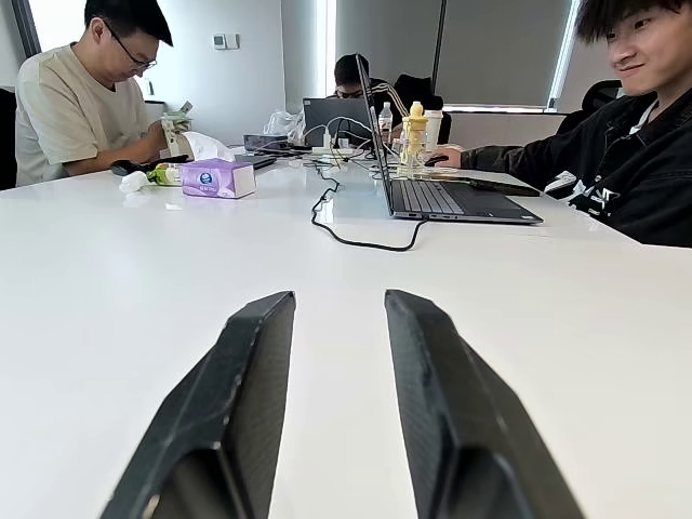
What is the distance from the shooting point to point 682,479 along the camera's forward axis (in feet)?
0.573

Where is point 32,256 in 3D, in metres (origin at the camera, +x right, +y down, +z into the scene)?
(-0.384, -0.027, 0.401)

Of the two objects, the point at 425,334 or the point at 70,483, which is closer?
the point at 425,334

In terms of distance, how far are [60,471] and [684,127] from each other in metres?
0.926

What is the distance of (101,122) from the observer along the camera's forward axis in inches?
38.56

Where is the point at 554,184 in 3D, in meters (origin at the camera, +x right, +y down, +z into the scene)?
(0.545, -0.245, 0.856)

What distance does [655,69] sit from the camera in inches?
23.72

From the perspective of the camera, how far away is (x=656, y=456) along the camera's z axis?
187mm

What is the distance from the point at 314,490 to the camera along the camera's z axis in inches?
6.38

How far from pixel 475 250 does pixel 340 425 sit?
0.350 m

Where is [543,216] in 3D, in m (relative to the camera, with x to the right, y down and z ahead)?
(0.388, -0.120, 0.642)

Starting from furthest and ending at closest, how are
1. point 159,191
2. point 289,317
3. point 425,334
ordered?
point 159,191 → point 289,317 → point 425,334

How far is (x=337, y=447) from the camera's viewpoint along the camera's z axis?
7.29 inches

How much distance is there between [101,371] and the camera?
23.4 centimetres

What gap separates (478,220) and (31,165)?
1.215 m

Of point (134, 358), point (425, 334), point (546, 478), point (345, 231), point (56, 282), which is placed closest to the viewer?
point (546, 478)

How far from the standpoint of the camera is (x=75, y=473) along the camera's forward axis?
0.167 m

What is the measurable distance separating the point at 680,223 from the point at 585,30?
1.355 ft

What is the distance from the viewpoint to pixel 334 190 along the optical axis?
2.567 feet

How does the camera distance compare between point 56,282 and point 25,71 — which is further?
point 25,71

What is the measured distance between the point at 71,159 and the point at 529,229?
116.7cm

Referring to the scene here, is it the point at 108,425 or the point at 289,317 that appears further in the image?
the point at 108,425

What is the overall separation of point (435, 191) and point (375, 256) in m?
0.434
